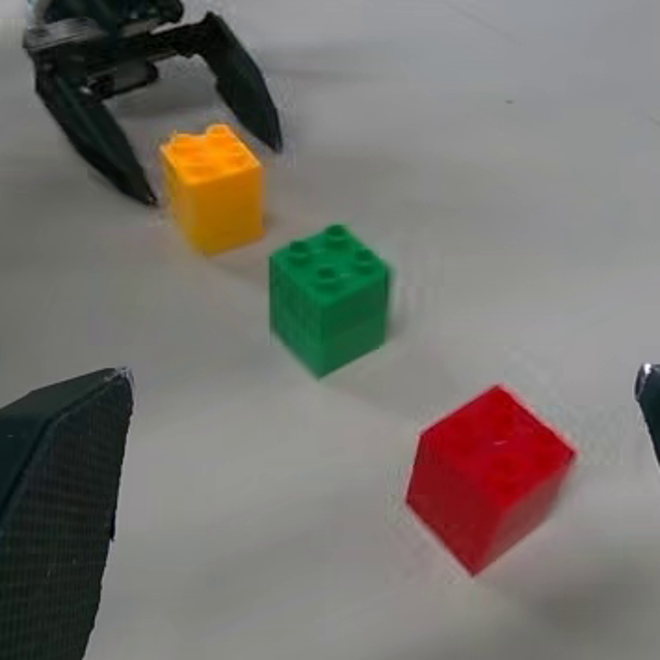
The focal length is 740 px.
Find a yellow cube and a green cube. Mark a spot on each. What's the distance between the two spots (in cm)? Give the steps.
Yellow cube: pixel (211, 168), depth ≈ 27.7 cm
Green cube: pixel (331, 283), depth ≈ 23.4 cm
Offset in the image plane ≈ 6.3 cm
Depth offset = 27.7 - 23.4 = 4.3 cm
Distance = sqrt(offset in the image plane^2 + depth offset^2) = sqrt(6.3^2 + 4.3^2) = 7.6 cm
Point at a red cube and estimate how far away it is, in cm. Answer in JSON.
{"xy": [493, 465], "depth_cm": 18.9}
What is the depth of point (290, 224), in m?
0.313
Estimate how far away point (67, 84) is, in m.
0.304
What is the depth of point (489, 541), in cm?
19.3
